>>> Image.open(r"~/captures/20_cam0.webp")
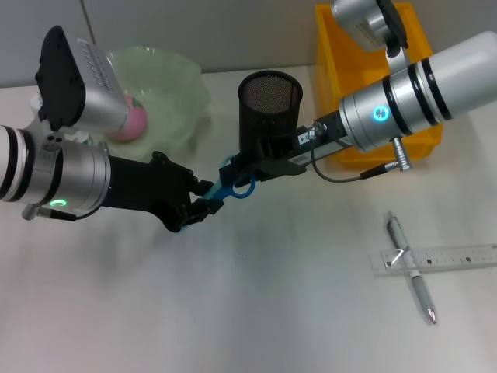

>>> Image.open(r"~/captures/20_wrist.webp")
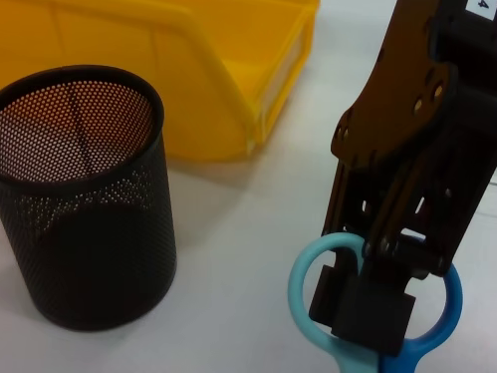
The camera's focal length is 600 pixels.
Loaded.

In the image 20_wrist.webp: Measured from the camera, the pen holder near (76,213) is 24.9 cm away.
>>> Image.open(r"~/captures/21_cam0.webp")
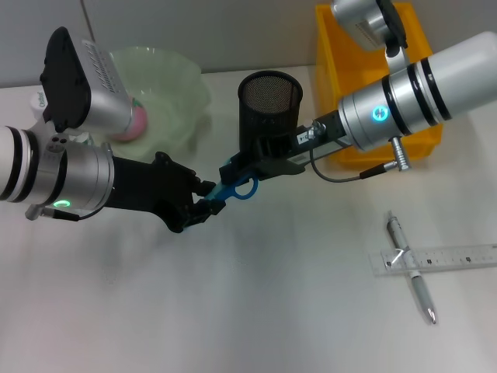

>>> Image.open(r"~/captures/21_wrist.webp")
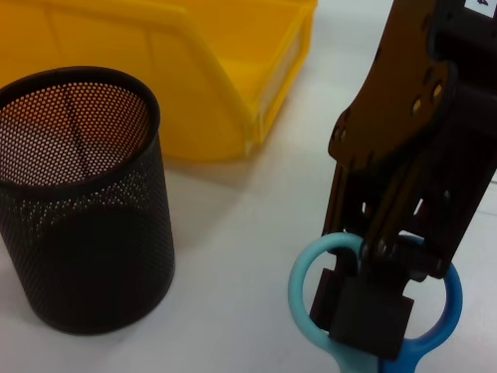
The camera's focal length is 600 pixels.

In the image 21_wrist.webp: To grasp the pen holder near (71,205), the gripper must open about 7.6 cm.
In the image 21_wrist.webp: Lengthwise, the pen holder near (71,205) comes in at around 13.0 cm.
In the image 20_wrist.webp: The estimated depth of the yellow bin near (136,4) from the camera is 31.1 cm.
